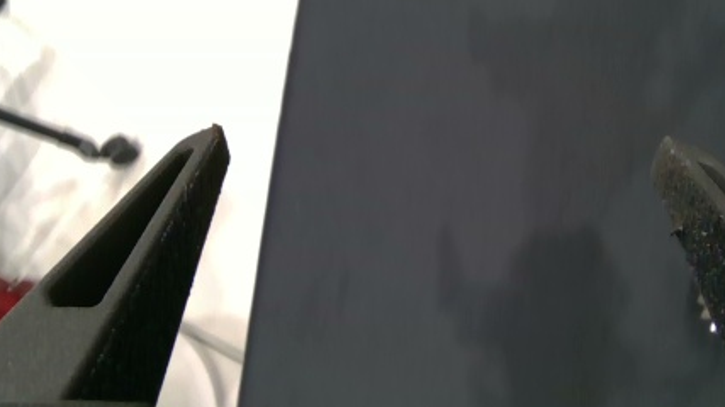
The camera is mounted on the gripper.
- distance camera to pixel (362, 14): 18.0 inches
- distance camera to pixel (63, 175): 63.1 inches
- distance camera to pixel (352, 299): 18.0 inches
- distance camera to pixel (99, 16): 61.0 inches
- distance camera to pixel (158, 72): 57.7 inches
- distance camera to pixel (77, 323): 3.2 inches
